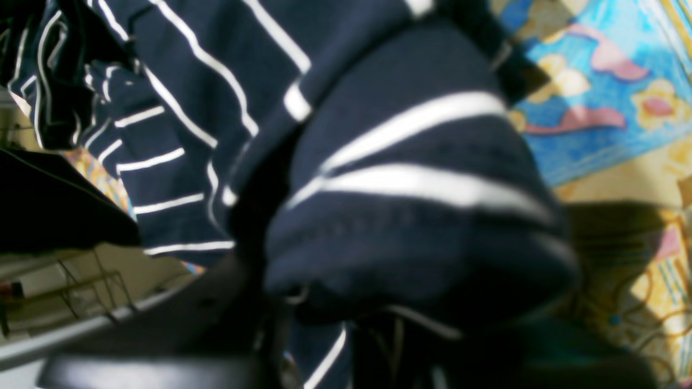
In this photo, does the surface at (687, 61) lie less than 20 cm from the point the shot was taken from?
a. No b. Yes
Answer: b
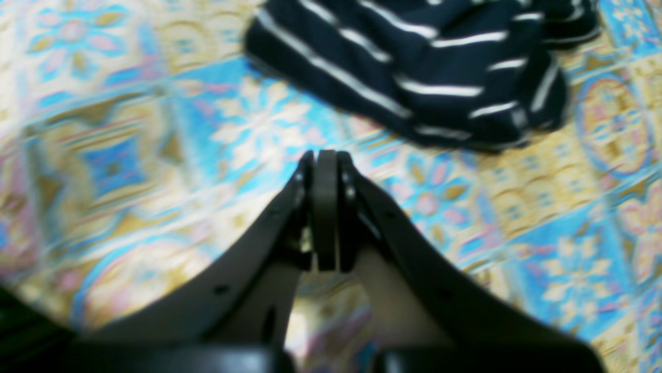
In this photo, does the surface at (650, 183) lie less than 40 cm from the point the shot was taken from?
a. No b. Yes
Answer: b
